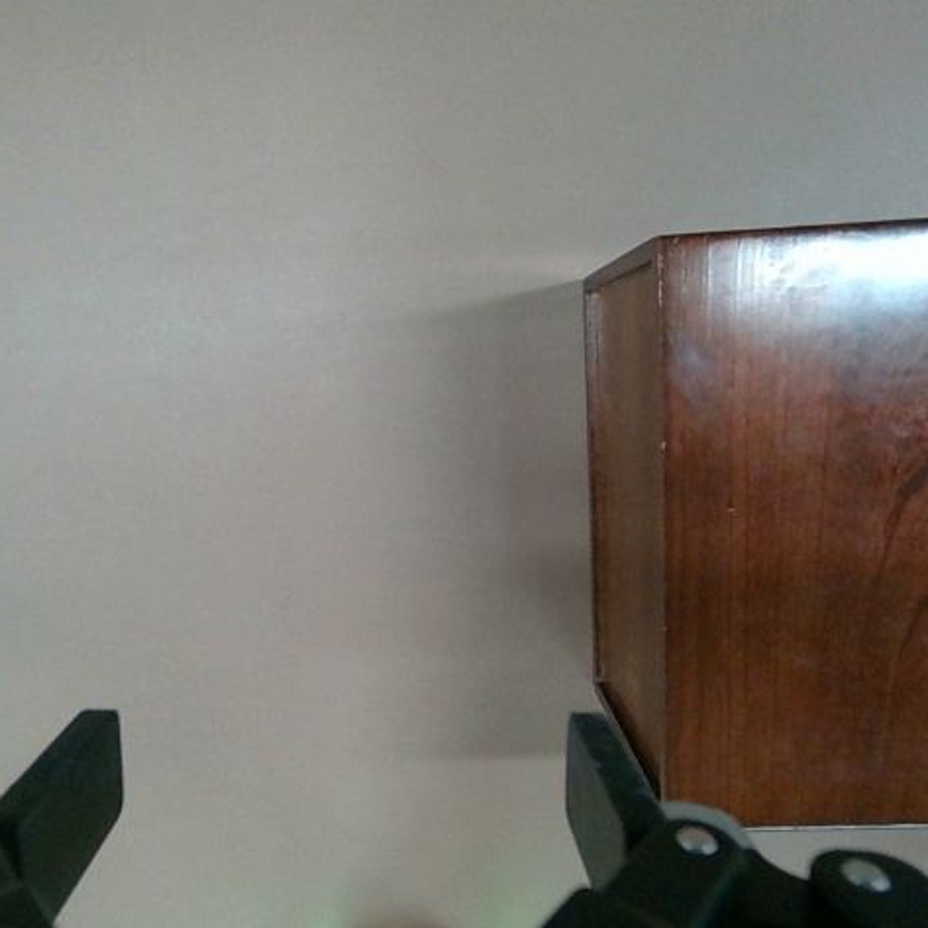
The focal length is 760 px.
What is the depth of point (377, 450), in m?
0.641
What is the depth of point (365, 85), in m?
0.605
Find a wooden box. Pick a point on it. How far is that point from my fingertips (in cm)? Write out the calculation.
Where the fingertips would meet: at (343, 753), depth: about 16.4 cm
Wooden box: at (801, 387), depth: about 40.9 cm
Forward = object depth - fingertip depth = 40.9 - 16.4 = 24.5 cm
Right of the fingertips: about 23.3 cm
Down from the fingertips: about -10.5 cm
Distance = sqrt(forward^2 + right^2 + down^2) = sqrt(24.5^2 + 23.3^2 + (-10.5)^2) = 35.4 cm
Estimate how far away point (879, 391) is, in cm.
40.7
